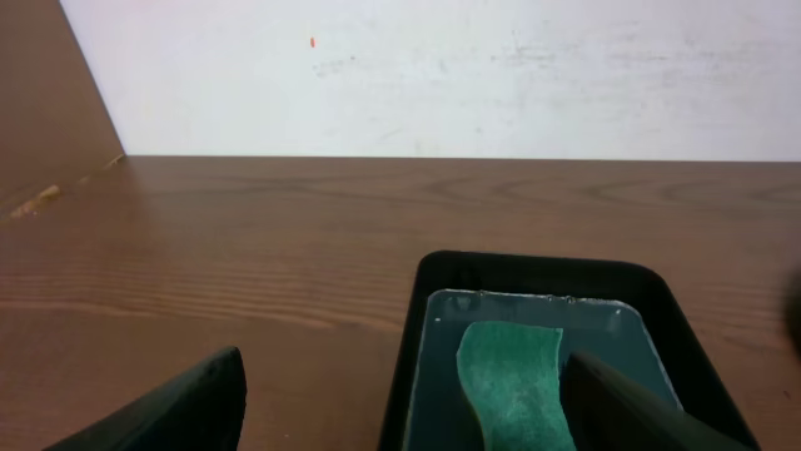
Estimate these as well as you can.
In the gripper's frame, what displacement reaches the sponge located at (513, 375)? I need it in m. Right: 0.068 m, down: 0.120 m, forward: 0.113 m.
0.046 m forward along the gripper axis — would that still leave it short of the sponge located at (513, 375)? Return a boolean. True
